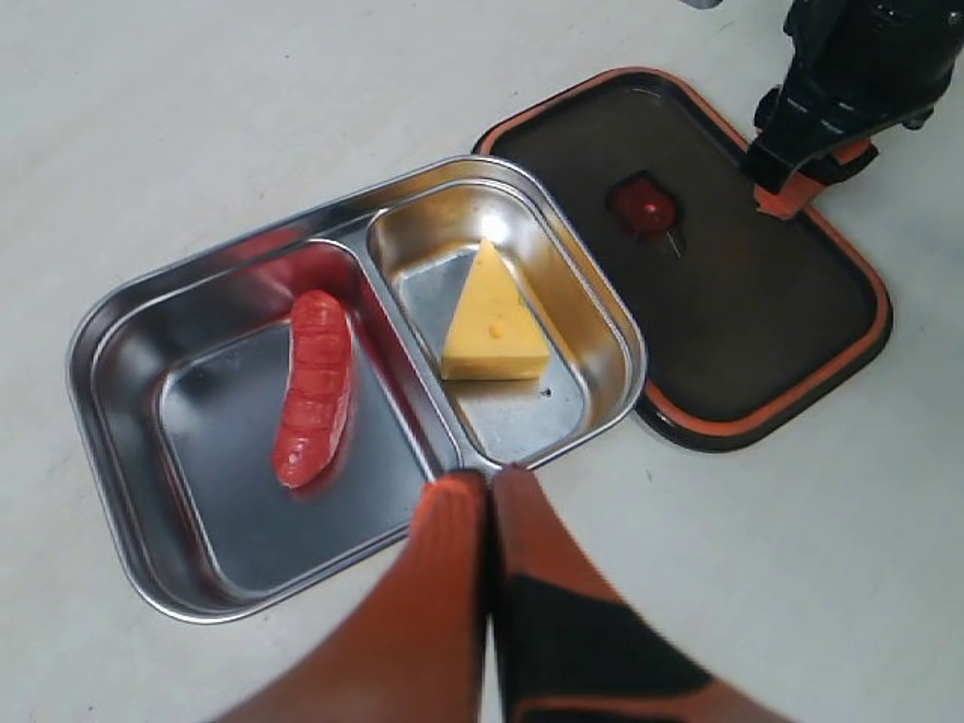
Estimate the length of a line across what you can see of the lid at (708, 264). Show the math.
Physical size ≈ 22.9 cm
Edges: (591, 79), (801, 411)
Size in the image = √((801 - 591)² + (411 - 79)²) = 393 px
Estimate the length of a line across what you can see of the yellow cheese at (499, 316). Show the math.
Physical size ≈ 5.7 cm
Edges: (494, 380), (504, 264)
Size in the image = √((504 - 494)² + (380 - 264)²) = 116 px
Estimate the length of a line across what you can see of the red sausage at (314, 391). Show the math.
Physical size ≈ 3.0 cm
Edges: (287, 388), (352, 396)
Size in the image = √((352 - 287)² + (396 - 388)²) = 65 px
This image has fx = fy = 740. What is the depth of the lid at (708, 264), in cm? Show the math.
Depth = focal length × physical size / size in the image = 740 × 22.9 / 393 = 43.1 cm
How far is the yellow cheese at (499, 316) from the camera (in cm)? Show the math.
Depth = focal length × physical size / size in the image = 740 × 5.7 / 116 = 36.4 cm
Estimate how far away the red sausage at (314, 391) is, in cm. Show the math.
Depth = focal length × physical size / size in the image = 740 × 3.0 / 65 = 34.2 cm
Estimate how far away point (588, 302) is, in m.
0.34
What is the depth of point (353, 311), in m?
0.37
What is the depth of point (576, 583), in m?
0.08
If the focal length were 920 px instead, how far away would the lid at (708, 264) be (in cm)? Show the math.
Depth = focal length × physical size / size in the image = 920 × 22.9 / 393 = 53.6 cm
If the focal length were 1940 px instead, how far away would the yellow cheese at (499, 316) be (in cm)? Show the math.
Depth = focal length × physical size / size in the image = 1940 × 5.7 / 116 = 95.3 cm
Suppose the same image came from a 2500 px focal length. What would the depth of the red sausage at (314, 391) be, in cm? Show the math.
Depth = focal length × physical size / size in the image = 2500 × 3.0 / 65 = 115.4 cm
